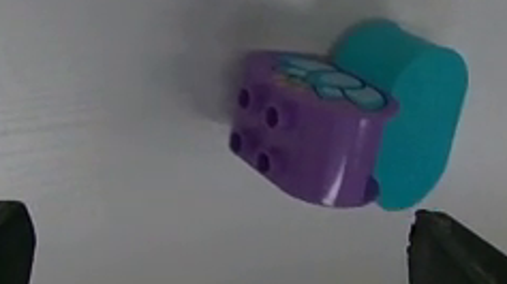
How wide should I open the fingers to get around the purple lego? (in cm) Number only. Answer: 5.0
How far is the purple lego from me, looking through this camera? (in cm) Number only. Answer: 26.2
